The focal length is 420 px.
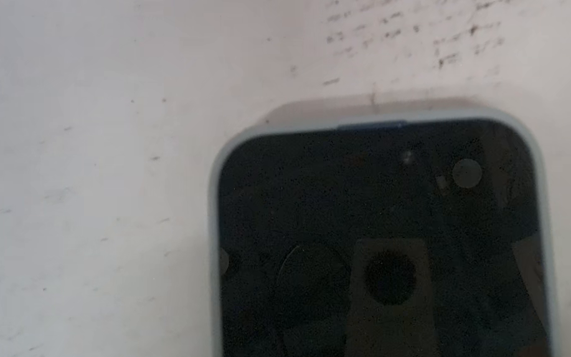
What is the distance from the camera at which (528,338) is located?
8.1 cm

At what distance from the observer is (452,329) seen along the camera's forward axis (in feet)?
0.280

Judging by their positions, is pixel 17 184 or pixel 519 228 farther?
pixel 17 184

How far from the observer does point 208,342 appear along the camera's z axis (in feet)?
0.340

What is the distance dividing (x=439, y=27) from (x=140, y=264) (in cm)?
9.3

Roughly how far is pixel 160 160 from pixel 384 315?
66 mm

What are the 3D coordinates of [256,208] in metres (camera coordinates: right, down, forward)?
(-0.006, 0.007, 0.101)

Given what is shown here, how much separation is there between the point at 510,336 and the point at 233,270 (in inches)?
2.55

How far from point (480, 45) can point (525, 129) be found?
2.3cm

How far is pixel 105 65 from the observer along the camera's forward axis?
12.5 cm

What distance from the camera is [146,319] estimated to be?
0.355 ft

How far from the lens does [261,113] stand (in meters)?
0.113

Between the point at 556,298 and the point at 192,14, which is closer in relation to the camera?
the point at 556,298

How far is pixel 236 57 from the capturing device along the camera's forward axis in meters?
0.117

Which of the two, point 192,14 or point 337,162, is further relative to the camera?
point 192,14

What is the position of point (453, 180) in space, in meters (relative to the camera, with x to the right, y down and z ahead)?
(0.038, 0.000, 0.092)

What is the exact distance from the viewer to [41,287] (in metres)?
0.116

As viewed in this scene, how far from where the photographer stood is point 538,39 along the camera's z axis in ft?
0.329

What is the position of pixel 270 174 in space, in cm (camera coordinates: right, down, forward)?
(-0.2, -0.1, 10.2)

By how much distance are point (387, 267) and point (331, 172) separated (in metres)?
0.024

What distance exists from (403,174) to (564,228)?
0.042m
